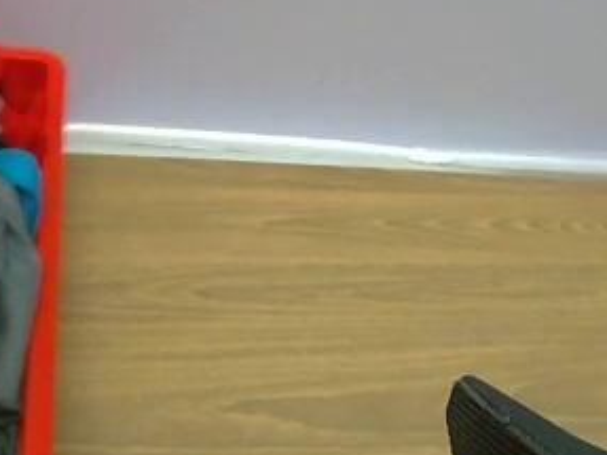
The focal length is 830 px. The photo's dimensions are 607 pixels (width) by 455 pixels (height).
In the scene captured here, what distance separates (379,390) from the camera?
21.10 inches

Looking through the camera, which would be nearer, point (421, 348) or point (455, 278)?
point (421, 348)

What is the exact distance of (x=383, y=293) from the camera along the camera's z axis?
0.60 m

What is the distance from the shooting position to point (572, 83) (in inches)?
28.63

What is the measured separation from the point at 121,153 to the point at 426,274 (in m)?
0.25

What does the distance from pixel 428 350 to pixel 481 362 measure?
1.48 inches

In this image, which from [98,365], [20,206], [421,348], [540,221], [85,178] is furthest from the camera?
[540,221]

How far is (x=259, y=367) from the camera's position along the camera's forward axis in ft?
1.73

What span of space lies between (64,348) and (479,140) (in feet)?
1.38

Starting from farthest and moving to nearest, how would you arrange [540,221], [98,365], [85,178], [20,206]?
[540,221] > [85,178] > [98,365] > [20,206]

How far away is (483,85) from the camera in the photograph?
0.71 metres

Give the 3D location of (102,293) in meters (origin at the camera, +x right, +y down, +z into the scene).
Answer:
(-0.134, 0.044, 0.541)

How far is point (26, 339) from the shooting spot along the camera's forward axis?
1.317 feet

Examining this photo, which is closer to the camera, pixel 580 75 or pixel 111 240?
pixel 111 240

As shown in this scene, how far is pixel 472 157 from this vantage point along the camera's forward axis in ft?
2.46

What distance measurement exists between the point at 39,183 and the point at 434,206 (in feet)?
1.12

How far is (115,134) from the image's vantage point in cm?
65.7

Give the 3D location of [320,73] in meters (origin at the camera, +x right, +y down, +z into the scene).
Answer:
(0.012, -0.121, 0.669)

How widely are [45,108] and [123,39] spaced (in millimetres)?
102

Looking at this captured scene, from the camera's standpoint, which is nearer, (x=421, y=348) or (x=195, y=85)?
(x=421, y=348)

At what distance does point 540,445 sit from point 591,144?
2.360ft

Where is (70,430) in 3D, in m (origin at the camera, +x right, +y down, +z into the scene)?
(-0.134, 0.117, 0.462)

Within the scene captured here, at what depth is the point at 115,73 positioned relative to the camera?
2.073 ft
